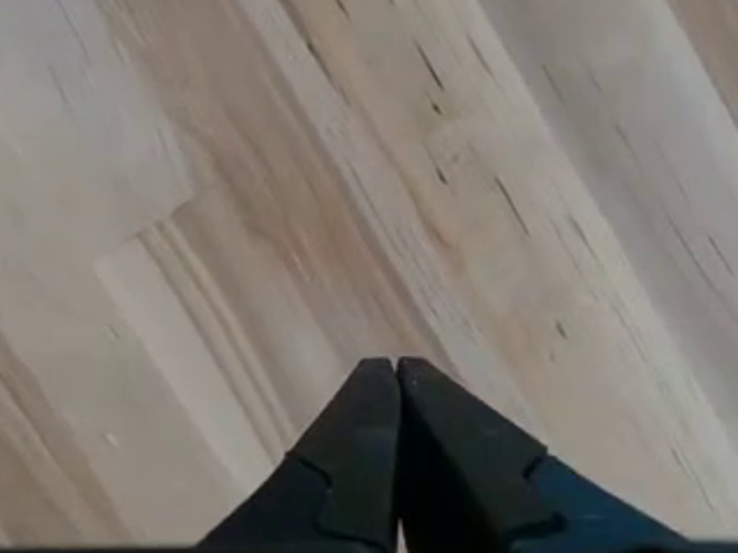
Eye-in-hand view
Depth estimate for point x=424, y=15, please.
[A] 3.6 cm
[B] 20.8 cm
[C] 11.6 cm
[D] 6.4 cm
[B]

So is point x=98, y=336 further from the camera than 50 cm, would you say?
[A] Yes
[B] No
[B]

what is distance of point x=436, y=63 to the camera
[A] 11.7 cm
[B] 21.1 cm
[B]

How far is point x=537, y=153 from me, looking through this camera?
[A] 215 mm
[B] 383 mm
[A]

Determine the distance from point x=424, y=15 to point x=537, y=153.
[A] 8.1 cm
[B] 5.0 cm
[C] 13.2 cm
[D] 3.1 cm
[B]

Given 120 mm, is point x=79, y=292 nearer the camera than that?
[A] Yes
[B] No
[B]

